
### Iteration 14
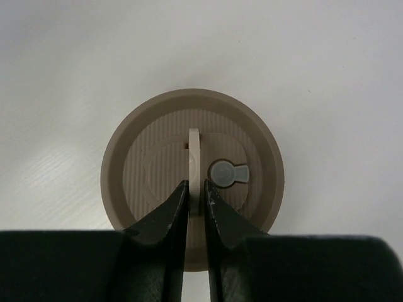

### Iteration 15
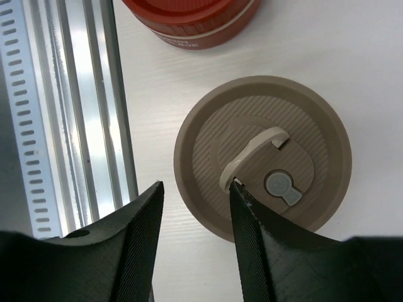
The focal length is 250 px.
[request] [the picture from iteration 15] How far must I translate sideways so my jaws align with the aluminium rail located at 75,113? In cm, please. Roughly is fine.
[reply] Left: 13 centimetres
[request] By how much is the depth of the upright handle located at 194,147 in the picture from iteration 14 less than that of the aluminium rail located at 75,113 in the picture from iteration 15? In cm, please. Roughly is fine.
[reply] 12 centimetres
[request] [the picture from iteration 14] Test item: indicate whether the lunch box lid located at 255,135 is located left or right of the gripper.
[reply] Right
